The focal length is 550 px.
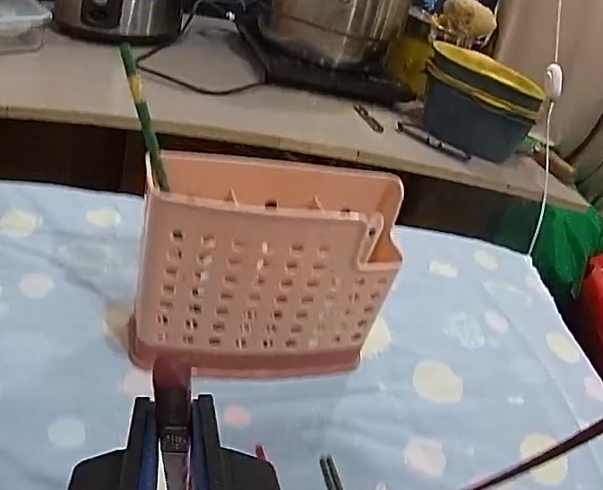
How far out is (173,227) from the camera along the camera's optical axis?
325 mm

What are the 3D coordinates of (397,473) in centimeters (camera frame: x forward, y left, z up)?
(37.2, -7.5, -16.1)

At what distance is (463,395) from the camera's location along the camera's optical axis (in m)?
0.459

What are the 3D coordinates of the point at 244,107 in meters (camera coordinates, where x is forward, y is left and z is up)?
(0.796, 0.080, 0.204)

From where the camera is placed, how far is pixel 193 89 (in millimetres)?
794

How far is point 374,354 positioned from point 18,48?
0.723 m

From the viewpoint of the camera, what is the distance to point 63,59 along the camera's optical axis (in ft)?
2.588

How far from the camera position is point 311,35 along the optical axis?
0.895 metres

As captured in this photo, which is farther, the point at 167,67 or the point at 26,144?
the point at 167,67

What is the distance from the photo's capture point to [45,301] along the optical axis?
1.342 feet

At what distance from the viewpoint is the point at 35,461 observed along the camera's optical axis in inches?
11.58

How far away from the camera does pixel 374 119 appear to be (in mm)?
916

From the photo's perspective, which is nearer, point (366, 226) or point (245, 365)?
point (366, 226)

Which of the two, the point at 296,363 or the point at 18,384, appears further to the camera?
the point at 296,363

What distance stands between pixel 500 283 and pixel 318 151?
0.303 meters

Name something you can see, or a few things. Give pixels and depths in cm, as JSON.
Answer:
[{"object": "green chopstick", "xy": [142, 117], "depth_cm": 34.0}, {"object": "dark maroon chopstick", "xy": [174, 467], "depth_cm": 11.7}, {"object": "pink perforated utensil holder", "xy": [266, 275], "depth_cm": 35.8}, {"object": "counter", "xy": [81, 81], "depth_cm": 72.9}]

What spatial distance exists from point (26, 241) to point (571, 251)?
1.039m

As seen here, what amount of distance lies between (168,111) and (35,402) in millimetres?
477
